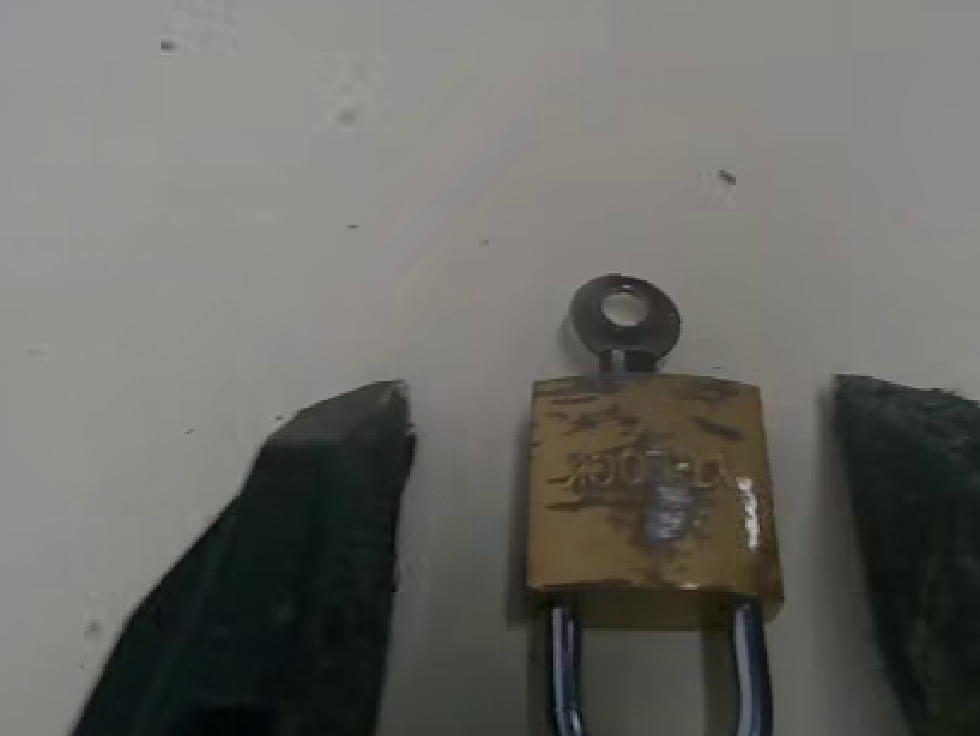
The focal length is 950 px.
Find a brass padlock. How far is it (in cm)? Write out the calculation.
Location: (648, 466)
Edge pixels: (528, 549), (775, 549)
Apparent span = 775 − 528 = 247 px
Physical span ≈ 2.2 cm
Distance from the camera = focal length × physical span ÷ apparent span = 950 × 2.2 ÷ 247 = 8.5 cm
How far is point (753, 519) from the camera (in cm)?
8.7
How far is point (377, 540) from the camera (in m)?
0.083
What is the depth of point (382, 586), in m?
0.085
